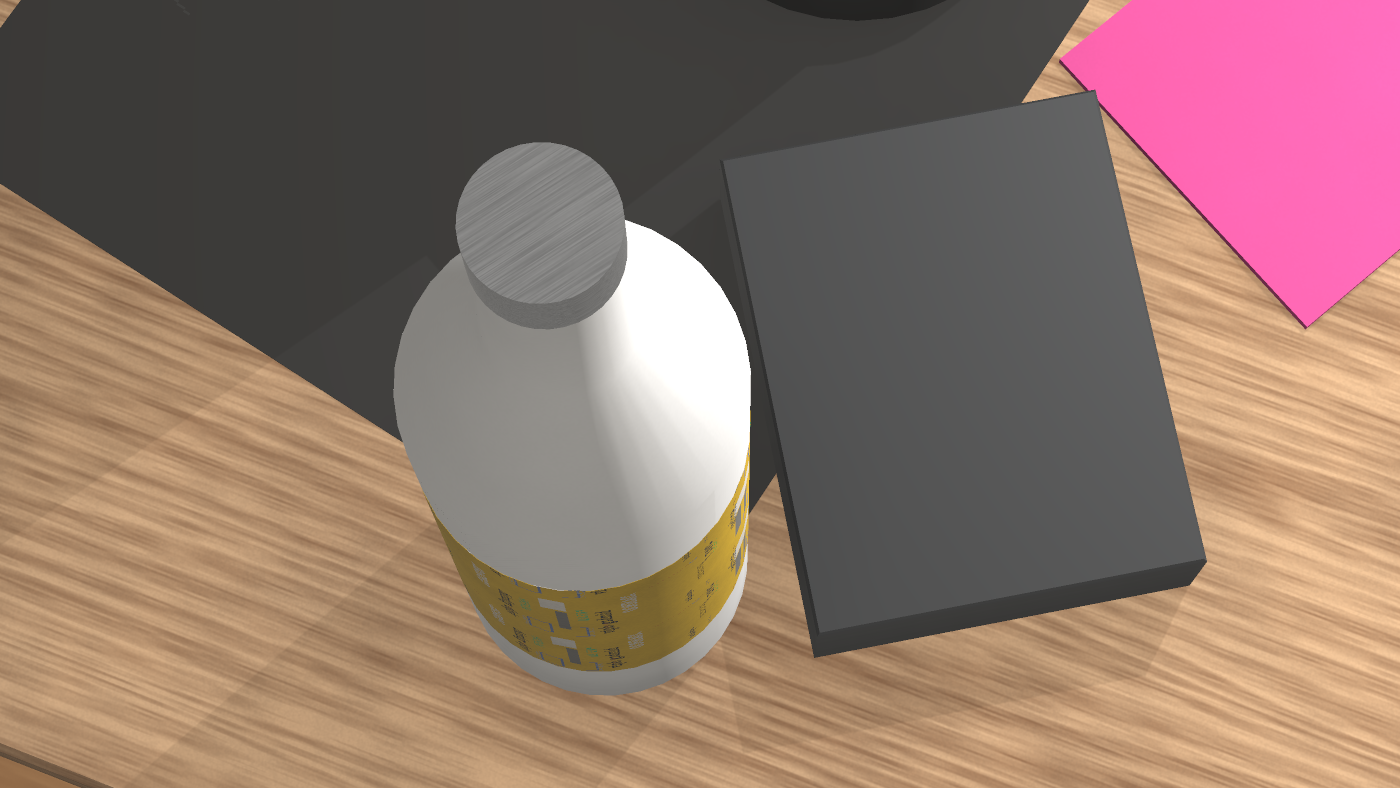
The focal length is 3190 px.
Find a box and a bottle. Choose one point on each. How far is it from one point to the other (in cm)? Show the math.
Box: pixel (958, 373), depth: about 83.2 cm
Bottle: pixel (580, 427), depth: about 63.1 cm
Difference in the image plane: about 9.2 cm
Depth difference = 83.2 - 63.1 = 20.1 cm
Total distance = sqrt(difference in the image plane^2 + depth difference^2) = sqrt(9.2^2 + 20.1^2) = 22.1 cm
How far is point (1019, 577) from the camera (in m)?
0.819
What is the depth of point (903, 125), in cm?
85.0
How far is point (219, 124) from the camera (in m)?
0.888
